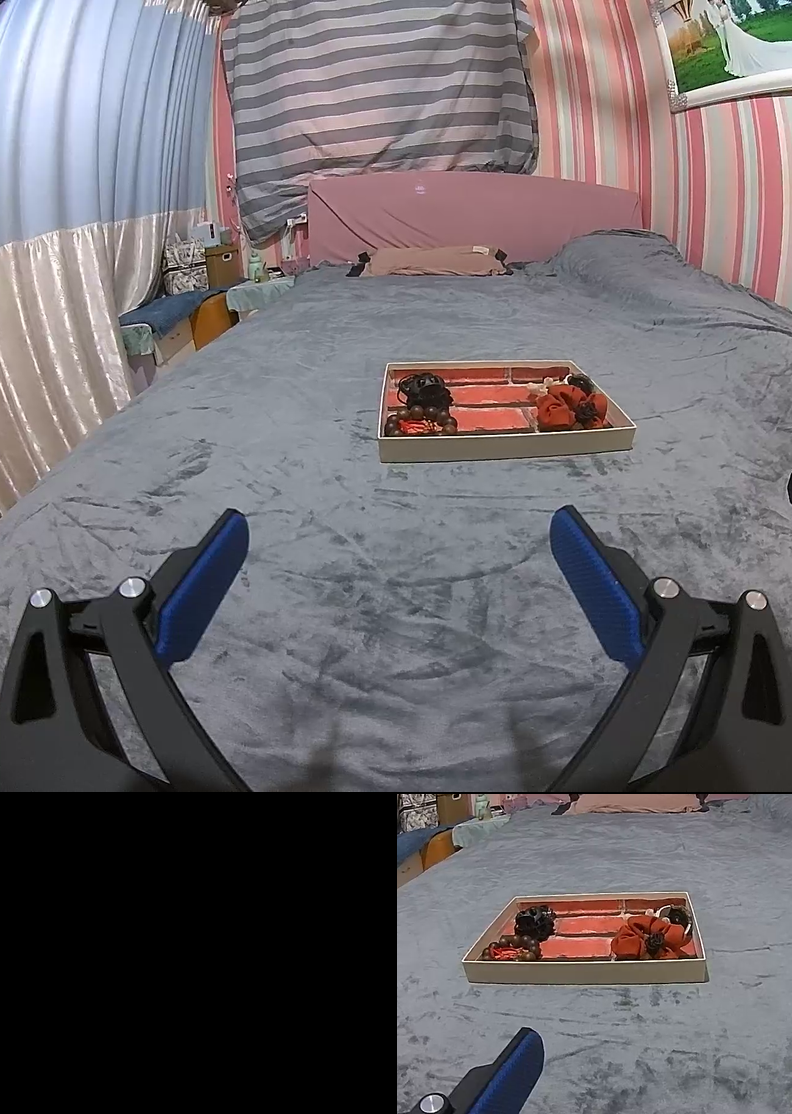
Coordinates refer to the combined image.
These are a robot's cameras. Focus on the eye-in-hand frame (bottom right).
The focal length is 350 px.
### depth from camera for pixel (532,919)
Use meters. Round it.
Around 0.55 meters

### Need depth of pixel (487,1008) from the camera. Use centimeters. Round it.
Around 43 centimeters

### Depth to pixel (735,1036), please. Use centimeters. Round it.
Around 34 centimeters

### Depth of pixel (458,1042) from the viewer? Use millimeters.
Around 382 millimeters

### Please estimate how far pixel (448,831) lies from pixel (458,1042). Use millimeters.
Around 1993 millimeters

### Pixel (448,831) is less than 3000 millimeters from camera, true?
Yes

